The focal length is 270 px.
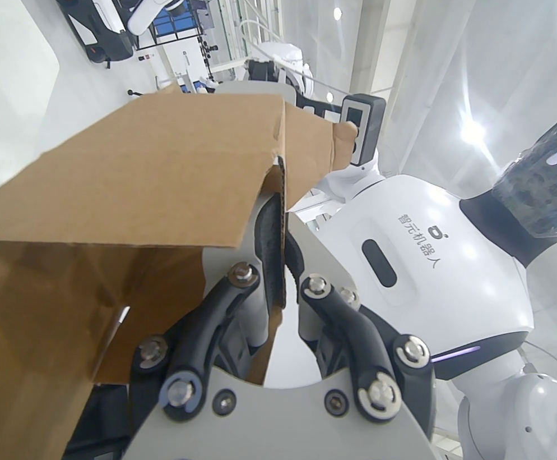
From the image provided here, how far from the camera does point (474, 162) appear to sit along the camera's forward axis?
400.3 cm

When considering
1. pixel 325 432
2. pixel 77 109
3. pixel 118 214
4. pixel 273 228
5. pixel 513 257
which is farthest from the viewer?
pixel 77 109

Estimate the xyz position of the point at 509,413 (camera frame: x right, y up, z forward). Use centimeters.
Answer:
(26.5, -21.3, 29.3)

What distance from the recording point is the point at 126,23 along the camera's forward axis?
194.5cm

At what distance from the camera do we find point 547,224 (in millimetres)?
346

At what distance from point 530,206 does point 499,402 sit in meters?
0.259

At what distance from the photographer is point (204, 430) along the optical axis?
0.055 m

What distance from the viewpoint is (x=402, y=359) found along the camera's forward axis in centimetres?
6.9

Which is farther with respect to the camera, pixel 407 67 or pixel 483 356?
pixel 407 67

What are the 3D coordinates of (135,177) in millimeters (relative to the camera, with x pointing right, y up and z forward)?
(-48, 18, 89)

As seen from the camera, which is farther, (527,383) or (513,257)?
(513,257)

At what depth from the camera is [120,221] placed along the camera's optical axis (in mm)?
75

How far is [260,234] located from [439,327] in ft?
0.972

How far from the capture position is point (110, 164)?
0.094 metres

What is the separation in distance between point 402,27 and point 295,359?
17.693ft

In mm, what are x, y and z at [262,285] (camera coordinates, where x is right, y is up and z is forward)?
(-5, -19, 94)

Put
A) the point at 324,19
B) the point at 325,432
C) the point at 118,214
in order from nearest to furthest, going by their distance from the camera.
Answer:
the point at 325,432, the point at 118,214, the point at 324,19

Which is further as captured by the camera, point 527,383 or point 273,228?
point 527,383

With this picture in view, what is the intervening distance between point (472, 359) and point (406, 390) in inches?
13.51

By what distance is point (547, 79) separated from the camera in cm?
279.8

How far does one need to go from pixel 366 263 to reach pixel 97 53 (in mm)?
2646

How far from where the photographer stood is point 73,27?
1792mm

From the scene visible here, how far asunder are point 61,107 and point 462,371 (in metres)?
2.223
